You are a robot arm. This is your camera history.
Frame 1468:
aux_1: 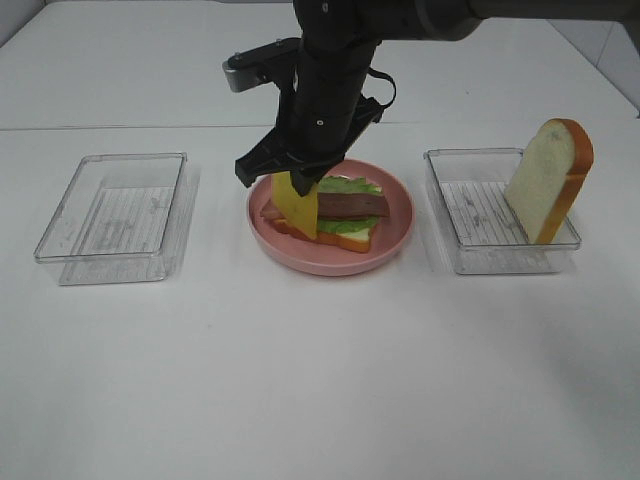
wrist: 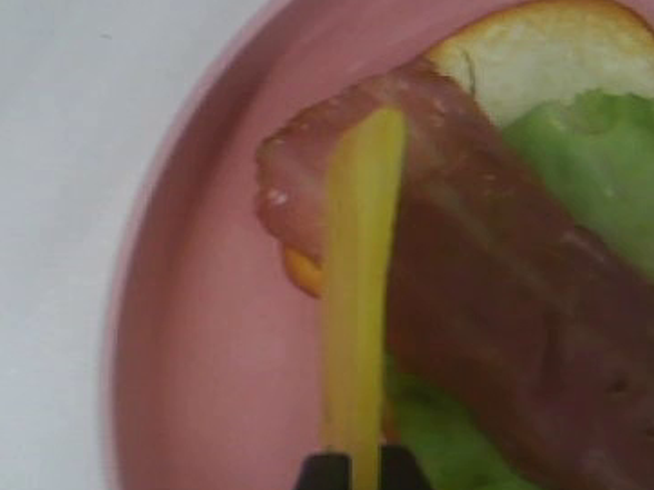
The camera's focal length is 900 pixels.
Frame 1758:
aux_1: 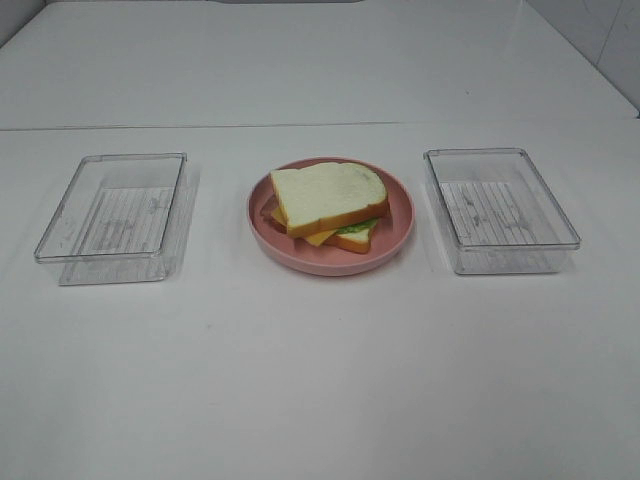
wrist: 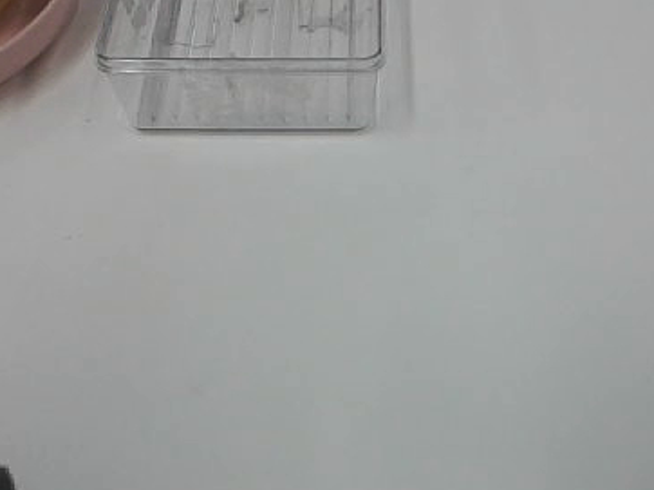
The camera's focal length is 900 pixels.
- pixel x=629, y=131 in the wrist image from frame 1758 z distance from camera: 44.0 cm
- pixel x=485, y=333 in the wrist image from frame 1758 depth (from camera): 37.4 cm
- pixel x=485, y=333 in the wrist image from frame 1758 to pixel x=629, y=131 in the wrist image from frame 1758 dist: 13.9 cm
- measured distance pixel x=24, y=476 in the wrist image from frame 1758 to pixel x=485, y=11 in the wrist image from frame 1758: 33.1 cm
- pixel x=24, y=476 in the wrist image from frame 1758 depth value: 34.2 cm
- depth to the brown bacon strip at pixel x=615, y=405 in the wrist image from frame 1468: 18.0 cm
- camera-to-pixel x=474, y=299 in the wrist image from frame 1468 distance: 17.9 cm
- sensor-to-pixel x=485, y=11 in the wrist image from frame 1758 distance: 49.7 cm
